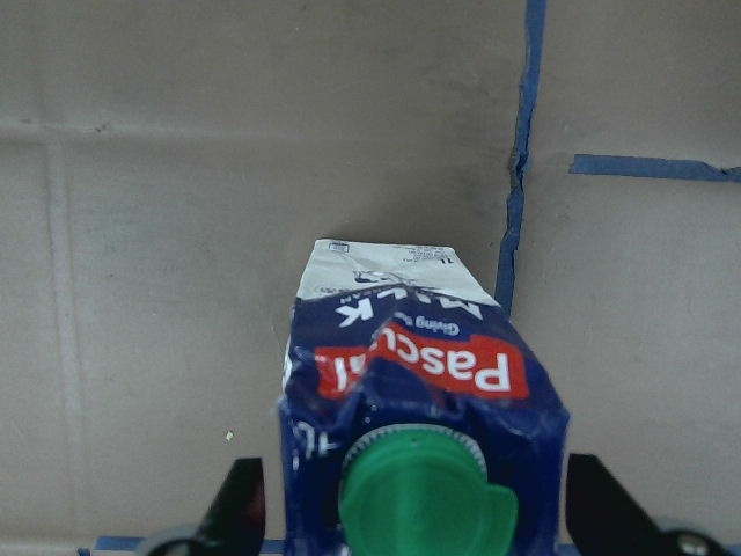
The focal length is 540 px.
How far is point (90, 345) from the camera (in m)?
0.29
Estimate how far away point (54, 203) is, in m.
0.27
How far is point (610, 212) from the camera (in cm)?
28.8
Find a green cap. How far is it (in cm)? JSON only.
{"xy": [418, 495], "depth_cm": 10.5}
